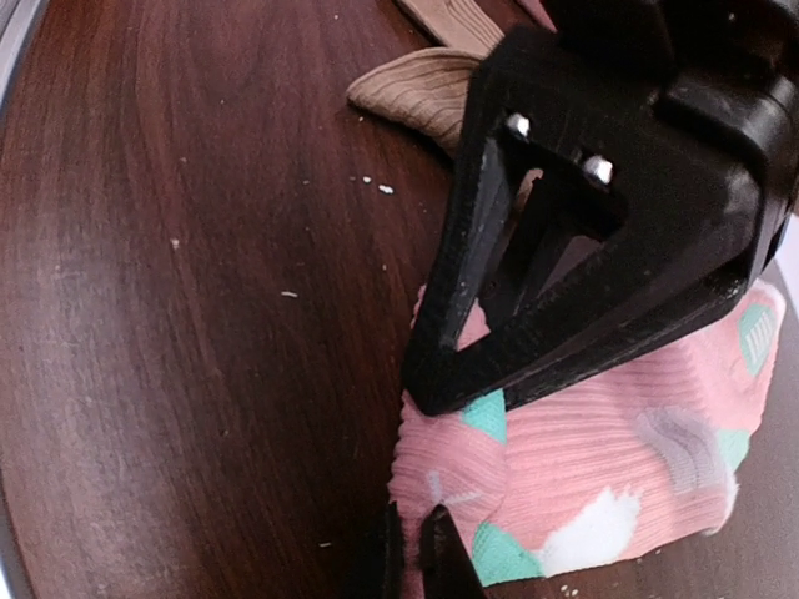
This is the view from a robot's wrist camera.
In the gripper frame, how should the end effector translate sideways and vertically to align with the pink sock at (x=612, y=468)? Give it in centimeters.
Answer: The gripper should go 7.2 cm to the right and 2.2 cm down.
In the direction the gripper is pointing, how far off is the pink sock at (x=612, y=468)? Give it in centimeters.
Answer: Around 3.3 cm to go.
